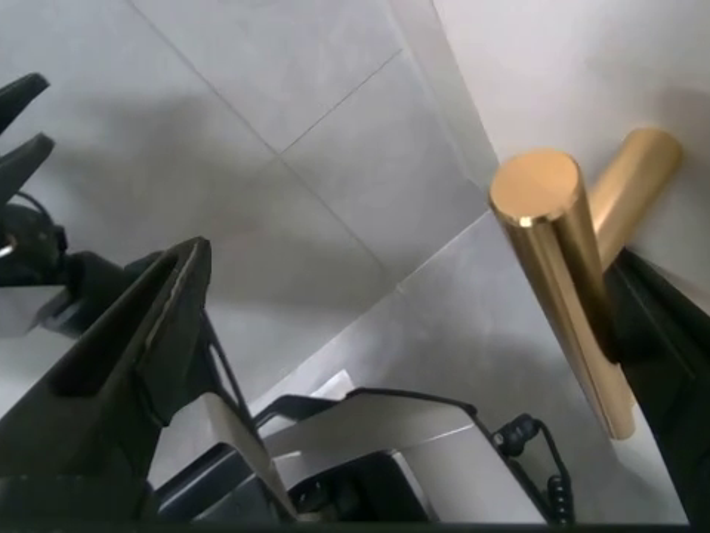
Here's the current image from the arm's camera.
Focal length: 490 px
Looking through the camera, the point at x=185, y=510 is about 0.369 m away.
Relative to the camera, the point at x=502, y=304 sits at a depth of 0.816 m.
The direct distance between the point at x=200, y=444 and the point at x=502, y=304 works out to 0.582 m.
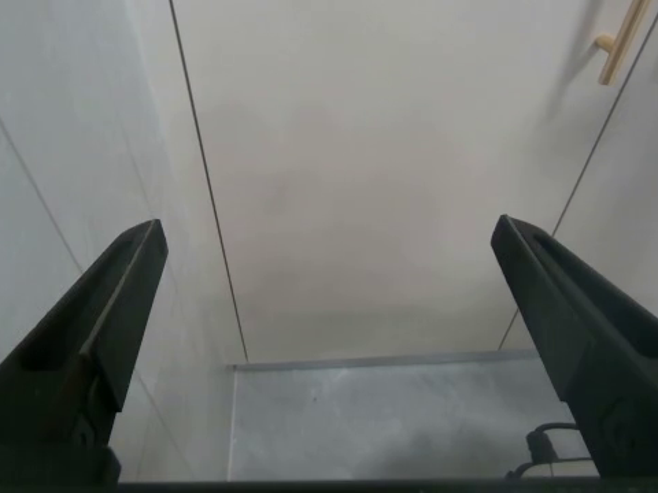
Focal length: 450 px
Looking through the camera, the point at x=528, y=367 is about 0.840 m away.
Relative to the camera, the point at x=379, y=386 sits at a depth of 0.798 m.
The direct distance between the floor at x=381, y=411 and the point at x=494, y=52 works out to 0.565 m.
